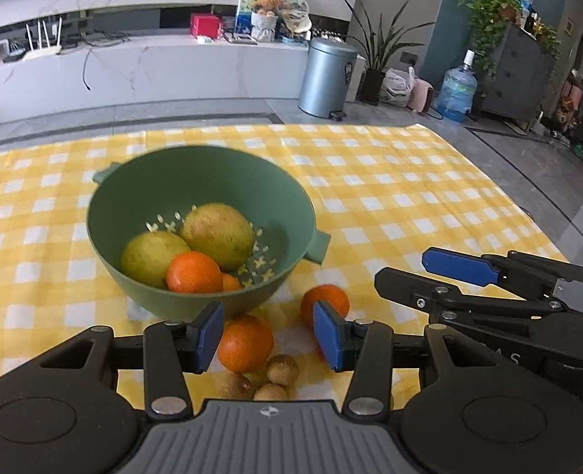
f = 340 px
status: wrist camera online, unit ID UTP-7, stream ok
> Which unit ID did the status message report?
The status message reported unit ID UTP-7.
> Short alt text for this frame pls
Robot gripper near a bowl of produce on a table
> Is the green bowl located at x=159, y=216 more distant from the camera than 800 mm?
No
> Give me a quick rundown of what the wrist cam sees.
A bowl holding potatoes and orange fruit sits on a checked tablecloth, with more fruit and some small brown round items in front of it. Black gripper parts with blue pads cover the bottom and right of the view. Behind the table there's a tiled floor, a white cabinet, a metal bin, a plant and a water jug.
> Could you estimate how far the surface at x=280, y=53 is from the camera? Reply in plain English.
1573 mm.
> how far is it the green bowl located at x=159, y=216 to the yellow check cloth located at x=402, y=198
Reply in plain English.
Best guess: 349 mm.
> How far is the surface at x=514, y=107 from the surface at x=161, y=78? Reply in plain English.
It comes to 3112 mm.
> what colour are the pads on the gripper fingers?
Dark blue
